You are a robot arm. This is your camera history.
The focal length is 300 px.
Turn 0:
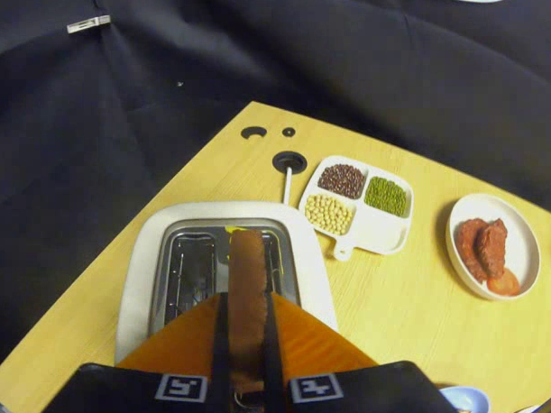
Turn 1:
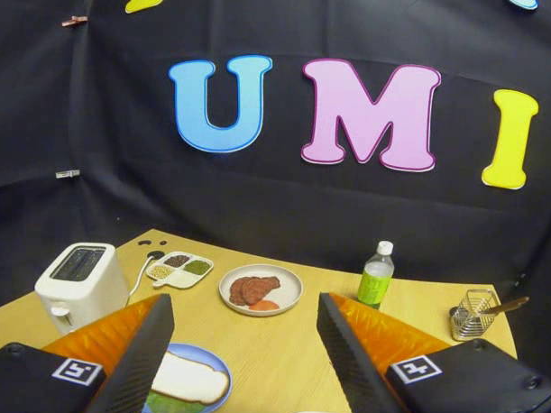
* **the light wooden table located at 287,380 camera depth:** 43.8 centimetres
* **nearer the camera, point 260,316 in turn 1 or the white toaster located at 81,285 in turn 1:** the white toaster located at 81,285 in turn 1
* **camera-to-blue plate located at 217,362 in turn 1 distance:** 44.1 centimetres
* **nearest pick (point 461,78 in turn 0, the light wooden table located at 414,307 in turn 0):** the light wooden table located at 414,307 in turn 0
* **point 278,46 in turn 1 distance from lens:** 66.9 centimetres
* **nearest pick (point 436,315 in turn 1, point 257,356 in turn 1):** point 257,356 in turn 1
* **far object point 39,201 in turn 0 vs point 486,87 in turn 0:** point 39,201 in turn 0
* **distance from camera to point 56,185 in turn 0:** 56.2 centimetres
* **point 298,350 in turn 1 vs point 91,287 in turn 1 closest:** point 91,287 in turn 1
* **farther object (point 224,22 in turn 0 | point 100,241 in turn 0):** point 100,241 in turn 0
